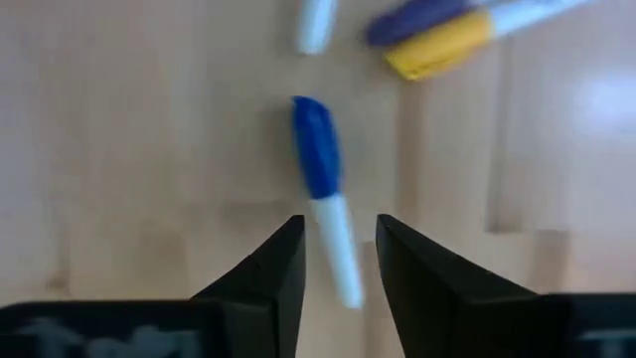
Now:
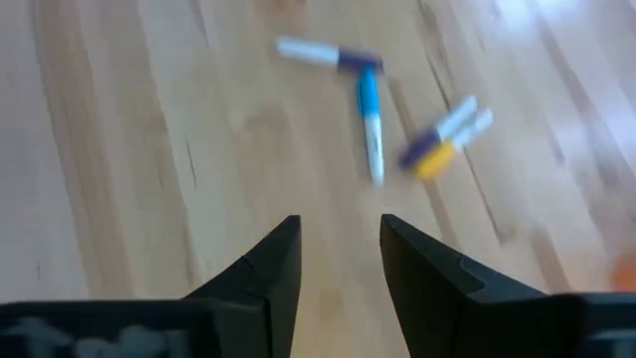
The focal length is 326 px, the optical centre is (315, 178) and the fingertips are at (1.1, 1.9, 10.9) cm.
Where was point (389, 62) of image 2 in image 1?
out of view
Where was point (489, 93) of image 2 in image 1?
out of view
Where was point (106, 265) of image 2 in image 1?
out of view
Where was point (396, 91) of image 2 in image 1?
out of view
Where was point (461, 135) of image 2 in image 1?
[512, 10]
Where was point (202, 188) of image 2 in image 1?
out of view
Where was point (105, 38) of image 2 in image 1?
out of view
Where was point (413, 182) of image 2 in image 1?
[382, 74]
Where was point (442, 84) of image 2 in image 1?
out of view
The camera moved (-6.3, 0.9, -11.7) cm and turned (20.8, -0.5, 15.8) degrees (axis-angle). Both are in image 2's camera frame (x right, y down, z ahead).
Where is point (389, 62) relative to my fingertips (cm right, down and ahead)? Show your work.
Match in image 1: out of view, so can't triangulate
Depth by eye: about 27.4 cm
Right of the camera: about 6.2 cm
Down from the camera: about -9.9 cm
Offset = (right, down, depth) - fingertips = (6.2, -9.9, 27.4) - (1.1, 1.9, 10.9) = (5.1, -11.8, 16.5) cm
Between the fingers? no
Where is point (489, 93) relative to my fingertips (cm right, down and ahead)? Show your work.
Match in image 1: out of view, so can't triangulate
Depth by eye: about 27.9 cm
Right of the camera = (x - centre x) * depth / focal length = (489 - 315) * 27.9 / 326 = 14.9 cm
Down from the camera = (y - centre y) * depth / focal length = (93 - 178) * 27.9 / 326 = -7.3 cm
Offset = (right, down, depth) - fingertips = (14.9, -7.3, 27.9) - (1.1, 1.9, 10.9) = (13.8, -9.2, 17.0) cm
Between the fingers? no
